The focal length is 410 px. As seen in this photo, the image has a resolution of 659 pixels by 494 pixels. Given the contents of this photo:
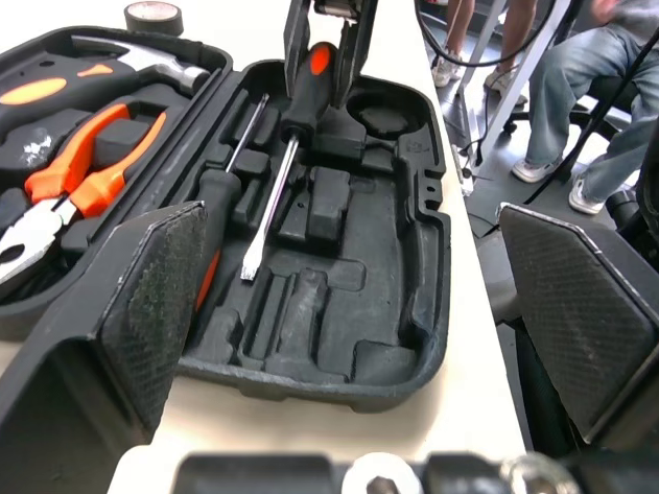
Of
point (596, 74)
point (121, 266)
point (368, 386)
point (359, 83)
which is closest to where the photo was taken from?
point (121, 266)

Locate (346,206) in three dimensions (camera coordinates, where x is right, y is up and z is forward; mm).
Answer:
(8, 22, 218)

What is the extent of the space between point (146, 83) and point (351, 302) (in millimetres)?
214

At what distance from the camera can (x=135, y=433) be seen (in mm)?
67

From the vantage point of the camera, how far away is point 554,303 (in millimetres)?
78

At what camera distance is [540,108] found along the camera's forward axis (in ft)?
4.348

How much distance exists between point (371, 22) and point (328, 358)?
20.0 centimetres

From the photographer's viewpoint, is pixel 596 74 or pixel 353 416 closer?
pixel 353 416

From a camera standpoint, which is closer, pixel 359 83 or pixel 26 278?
pixel 26 278

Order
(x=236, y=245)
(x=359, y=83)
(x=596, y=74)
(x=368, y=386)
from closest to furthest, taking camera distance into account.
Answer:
1. (x=368, y=386)
2. (x=236, y=245)
3. (x=359, y=83)
4. (x=596, y=74)

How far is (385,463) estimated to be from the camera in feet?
0.187

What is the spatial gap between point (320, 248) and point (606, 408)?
156 mm

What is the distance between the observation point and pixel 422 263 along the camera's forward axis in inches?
7.69

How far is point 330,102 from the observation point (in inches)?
10.53

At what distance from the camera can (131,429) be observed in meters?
0.066

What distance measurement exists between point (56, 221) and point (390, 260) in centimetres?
15.8

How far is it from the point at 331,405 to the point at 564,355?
10.5 cm

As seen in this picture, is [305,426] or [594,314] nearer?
[594,314]

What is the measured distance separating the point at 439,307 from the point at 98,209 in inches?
6.55

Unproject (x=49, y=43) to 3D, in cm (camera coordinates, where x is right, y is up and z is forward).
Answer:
(-19.3, 14.0, 28.1)

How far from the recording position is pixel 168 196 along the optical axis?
0.654ft

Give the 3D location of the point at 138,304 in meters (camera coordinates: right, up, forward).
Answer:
(-0.030, -0.009, 0.064)

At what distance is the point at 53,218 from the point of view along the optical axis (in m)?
0.187
